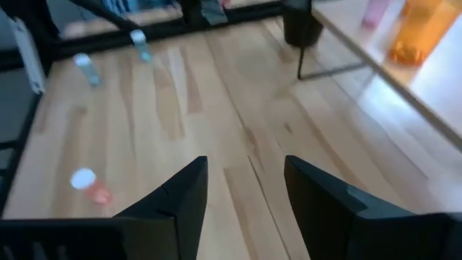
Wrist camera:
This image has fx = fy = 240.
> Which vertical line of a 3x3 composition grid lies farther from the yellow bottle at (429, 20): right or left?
Left
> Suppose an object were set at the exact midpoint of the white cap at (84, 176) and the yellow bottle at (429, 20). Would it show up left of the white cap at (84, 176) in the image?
No
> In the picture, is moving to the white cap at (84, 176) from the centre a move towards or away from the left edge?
Towards
